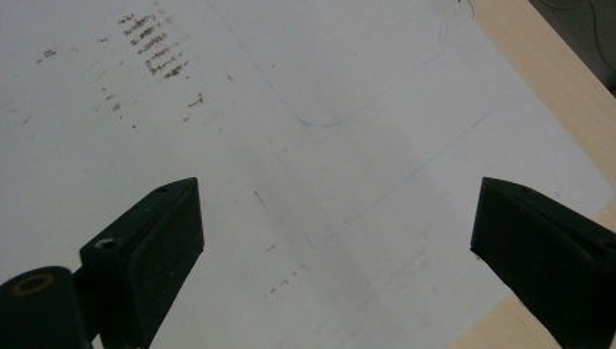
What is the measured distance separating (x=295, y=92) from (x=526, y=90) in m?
0.228

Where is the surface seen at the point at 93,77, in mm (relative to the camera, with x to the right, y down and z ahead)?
(-179, -81, 262)

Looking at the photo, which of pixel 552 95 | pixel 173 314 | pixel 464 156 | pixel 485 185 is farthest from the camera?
pixel 552 95

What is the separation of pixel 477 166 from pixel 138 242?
293 mm

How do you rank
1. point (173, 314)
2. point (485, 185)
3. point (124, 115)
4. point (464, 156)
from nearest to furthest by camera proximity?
point (485, 185) < point (173, 314) < point (124, 115) < point (464, 156)

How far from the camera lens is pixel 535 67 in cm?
32.9

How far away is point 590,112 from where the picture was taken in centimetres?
32.7

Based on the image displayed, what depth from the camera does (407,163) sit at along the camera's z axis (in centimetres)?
28.0

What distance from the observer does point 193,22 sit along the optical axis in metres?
0.280

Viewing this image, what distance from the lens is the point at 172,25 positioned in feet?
0.909

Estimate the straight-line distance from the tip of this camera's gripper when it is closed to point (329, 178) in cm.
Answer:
15.7

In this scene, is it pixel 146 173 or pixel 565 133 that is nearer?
pixel 146 173

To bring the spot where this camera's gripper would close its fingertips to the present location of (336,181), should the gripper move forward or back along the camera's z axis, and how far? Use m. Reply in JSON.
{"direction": "forward", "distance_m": 0.157}

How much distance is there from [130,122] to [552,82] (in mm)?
412

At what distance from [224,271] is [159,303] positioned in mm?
183

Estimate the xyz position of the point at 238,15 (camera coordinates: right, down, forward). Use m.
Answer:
(-0.062, -0.144, 0.286)

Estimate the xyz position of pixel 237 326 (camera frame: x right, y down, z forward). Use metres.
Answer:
(-0.054, 0.117, 0.241)

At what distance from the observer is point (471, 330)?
10.39 inches

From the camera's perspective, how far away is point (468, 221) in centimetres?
27.7

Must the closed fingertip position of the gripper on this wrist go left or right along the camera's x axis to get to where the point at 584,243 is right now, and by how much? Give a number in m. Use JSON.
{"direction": "right", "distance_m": 0.048}

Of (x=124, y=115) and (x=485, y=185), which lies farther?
(x=124, y=115)

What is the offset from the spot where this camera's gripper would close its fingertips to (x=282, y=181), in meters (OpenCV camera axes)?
(-0.030, -0.001, 0.152)

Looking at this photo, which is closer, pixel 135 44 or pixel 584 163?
pixel 135 44

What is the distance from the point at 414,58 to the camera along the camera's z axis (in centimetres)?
29.9

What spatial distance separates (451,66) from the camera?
30.3 cm

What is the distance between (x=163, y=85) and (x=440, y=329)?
1.013ft

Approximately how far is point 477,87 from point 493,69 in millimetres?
29
